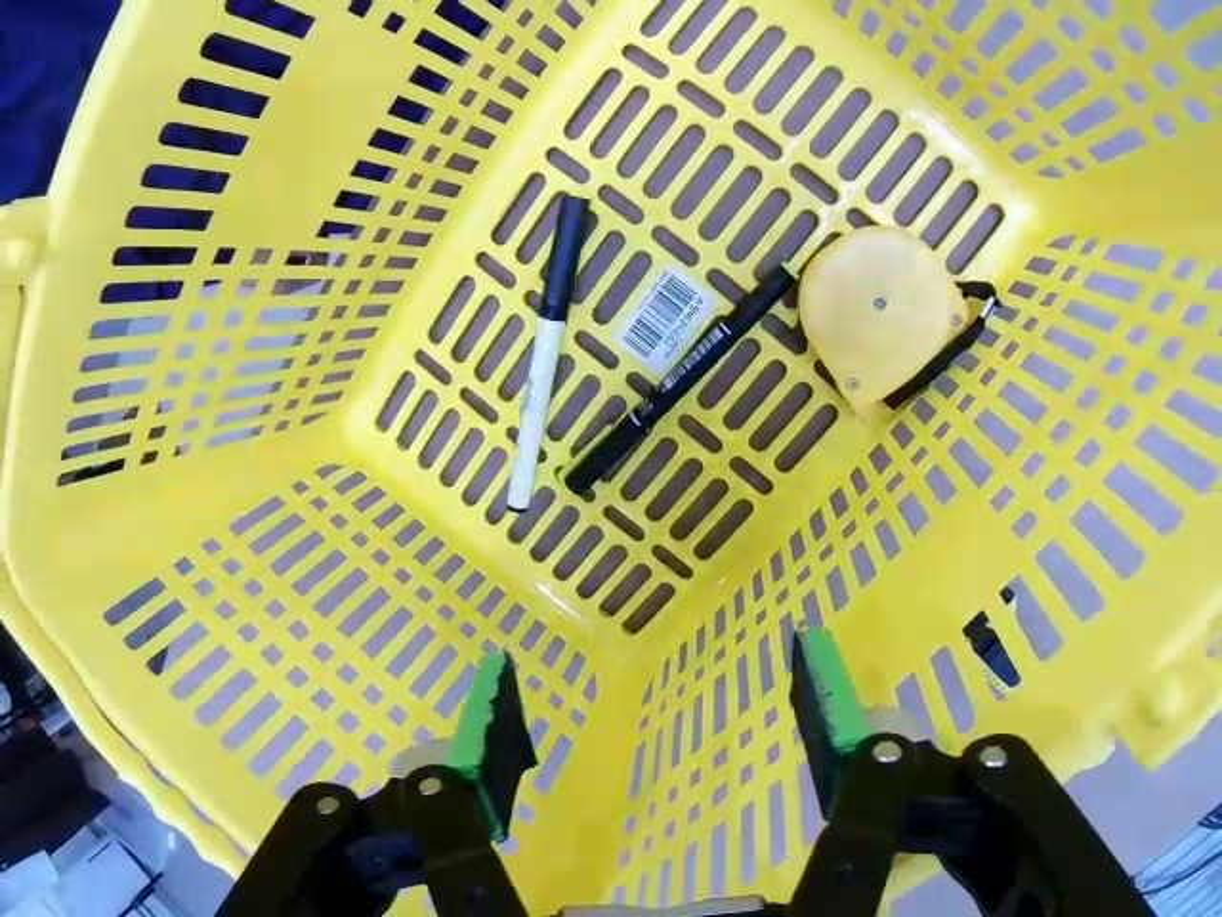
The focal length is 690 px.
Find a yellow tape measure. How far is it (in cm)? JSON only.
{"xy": [879, 316], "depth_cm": 22.9}
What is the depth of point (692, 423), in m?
0.28
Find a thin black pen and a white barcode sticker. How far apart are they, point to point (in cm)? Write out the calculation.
Thin black pen: at (678, 379), depth ≈ 26.9 cm
White barcode sticker: at (667, 316), depth ≈ 27.2 cm
Gap in the image plane ≈ 2.6 cm
Depth gap = 27.2 − 26.9 = 0.3 cm
Total distance = √(gap in the image plane² + depth gap²) = √(2.6² + 0.3²) = 2.6 cm
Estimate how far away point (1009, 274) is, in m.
0.23
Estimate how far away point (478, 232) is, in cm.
28.1
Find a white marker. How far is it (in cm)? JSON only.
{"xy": [539, 348], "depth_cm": 27.9}
